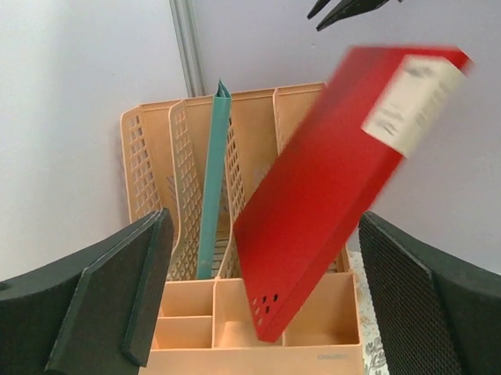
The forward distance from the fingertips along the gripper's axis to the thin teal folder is 23.3 cm.
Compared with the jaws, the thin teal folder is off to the left.
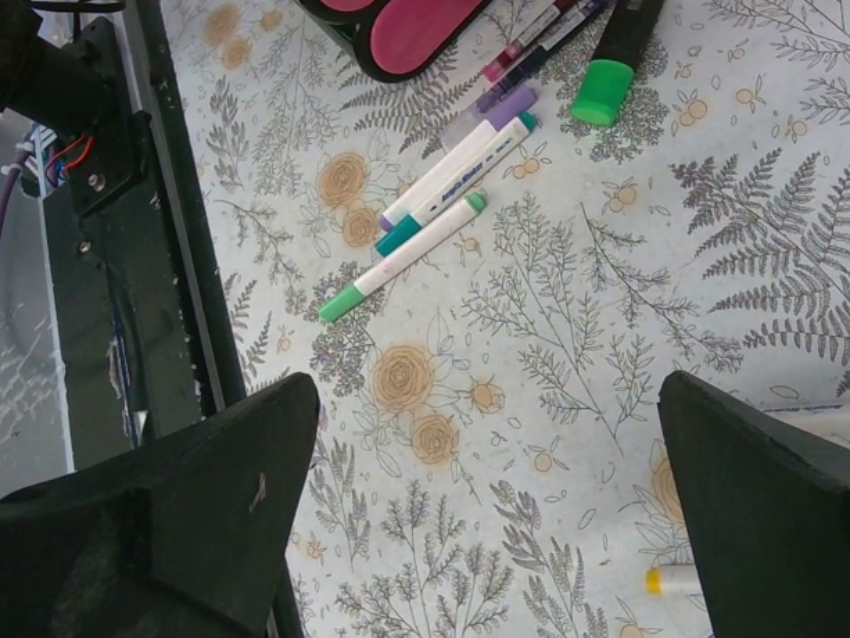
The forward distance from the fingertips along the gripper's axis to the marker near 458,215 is 18.9 cm.
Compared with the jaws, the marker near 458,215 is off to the left.
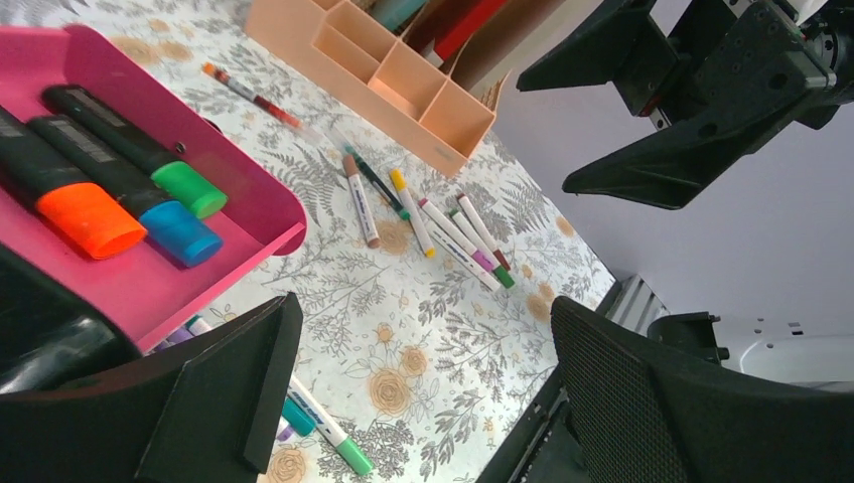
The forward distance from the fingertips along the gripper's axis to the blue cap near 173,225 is 6.5 cm.
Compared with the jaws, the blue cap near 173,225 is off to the left.
